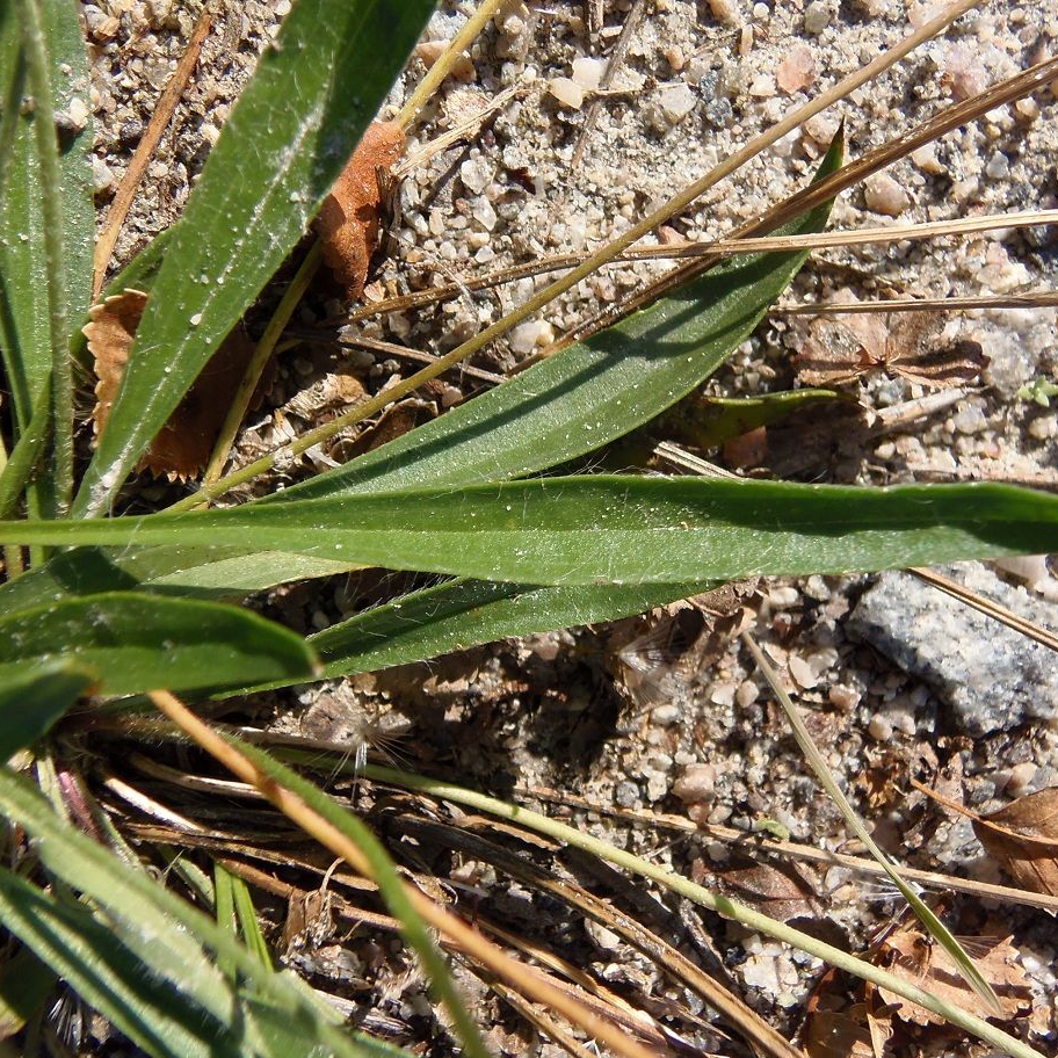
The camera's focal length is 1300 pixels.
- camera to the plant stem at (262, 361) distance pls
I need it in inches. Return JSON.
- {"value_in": 5.0}
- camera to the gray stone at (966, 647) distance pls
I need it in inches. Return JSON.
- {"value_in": 5.3}
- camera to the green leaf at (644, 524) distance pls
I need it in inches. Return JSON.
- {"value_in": 4.3}
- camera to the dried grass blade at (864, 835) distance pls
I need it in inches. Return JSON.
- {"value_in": 4.9}
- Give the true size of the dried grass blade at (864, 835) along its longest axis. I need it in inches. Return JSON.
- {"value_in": 1.8}
